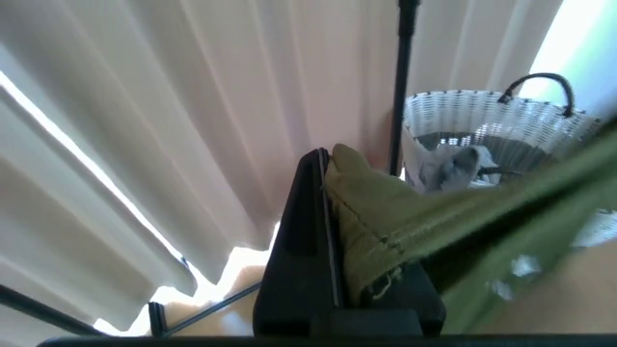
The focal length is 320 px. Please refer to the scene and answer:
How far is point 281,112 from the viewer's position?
714 millimetres

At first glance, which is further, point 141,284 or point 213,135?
point 141,284

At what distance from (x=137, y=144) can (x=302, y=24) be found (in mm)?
409

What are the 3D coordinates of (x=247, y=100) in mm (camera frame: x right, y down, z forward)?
(-120, -155, 678)

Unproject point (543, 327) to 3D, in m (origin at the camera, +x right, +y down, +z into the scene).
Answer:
(0.629, 0.406, 0.807)

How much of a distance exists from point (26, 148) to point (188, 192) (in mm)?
322

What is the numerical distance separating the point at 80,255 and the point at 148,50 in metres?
0.554

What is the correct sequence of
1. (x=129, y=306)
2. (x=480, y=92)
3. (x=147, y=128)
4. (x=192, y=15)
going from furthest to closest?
(x=129, y=306) → (x=480, y=92) → (x=147, y=128) → (x=192, y=15)

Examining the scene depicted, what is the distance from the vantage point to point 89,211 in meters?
0.679

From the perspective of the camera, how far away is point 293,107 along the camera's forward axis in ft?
2.444

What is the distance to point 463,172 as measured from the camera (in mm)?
581

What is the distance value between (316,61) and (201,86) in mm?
259

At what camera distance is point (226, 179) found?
776mm

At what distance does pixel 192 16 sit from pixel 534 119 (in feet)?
2.678

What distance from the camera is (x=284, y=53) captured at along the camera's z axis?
64.1 centimetres

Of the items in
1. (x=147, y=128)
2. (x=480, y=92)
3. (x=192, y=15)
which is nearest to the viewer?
(x=192, y=15)

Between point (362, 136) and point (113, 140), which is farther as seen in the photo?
point (362, 136)

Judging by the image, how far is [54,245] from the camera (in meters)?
0.689

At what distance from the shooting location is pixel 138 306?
967mm

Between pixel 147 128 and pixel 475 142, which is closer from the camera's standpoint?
pixel 147 128

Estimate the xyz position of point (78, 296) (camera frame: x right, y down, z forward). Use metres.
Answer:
(-0.561, 0.311, 0.781)

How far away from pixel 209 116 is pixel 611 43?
119.3 centimetres

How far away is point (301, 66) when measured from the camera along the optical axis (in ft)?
2.276
